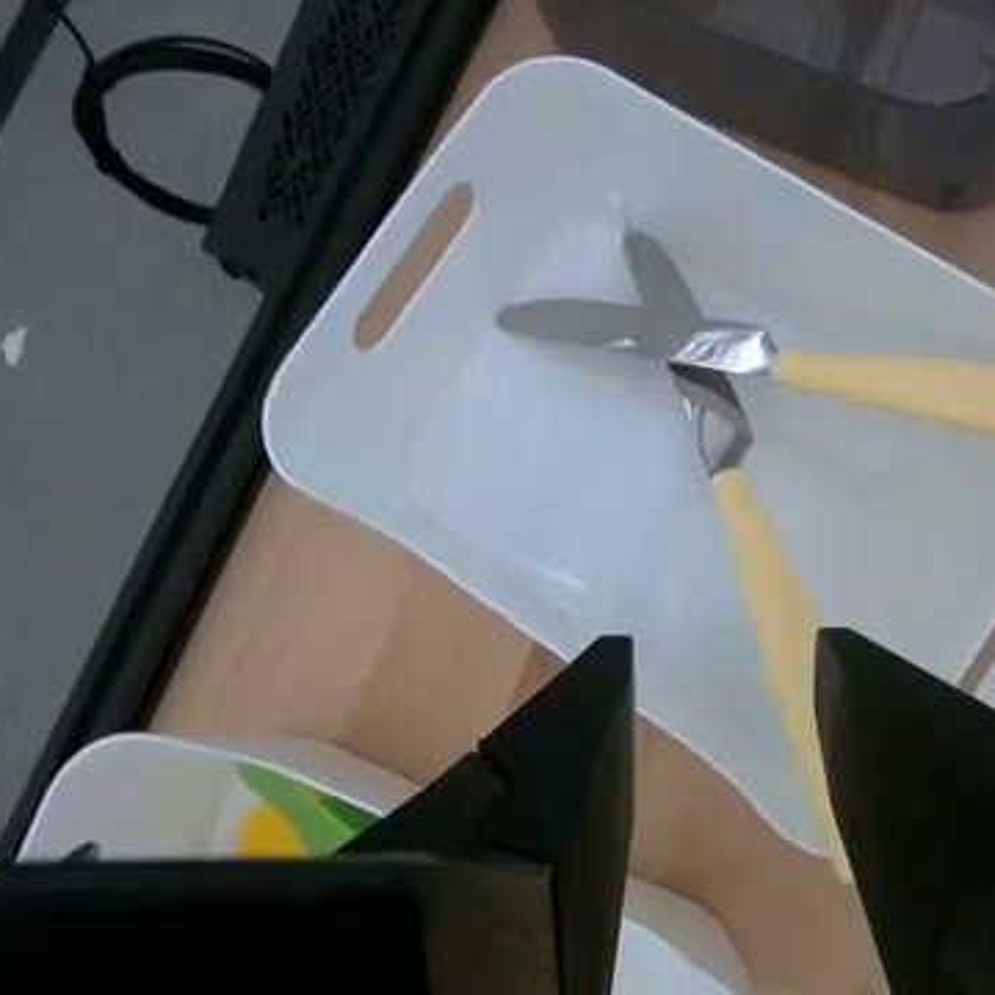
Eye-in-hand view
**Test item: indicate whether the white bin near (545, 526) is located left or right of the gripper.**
left

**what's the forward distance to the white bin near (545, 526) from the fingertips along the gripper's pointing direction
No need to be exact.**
183 mm

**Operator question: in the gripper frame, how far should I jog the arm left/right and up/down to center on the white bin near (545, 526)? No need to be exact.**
40 mm to the left, then 54 mm down

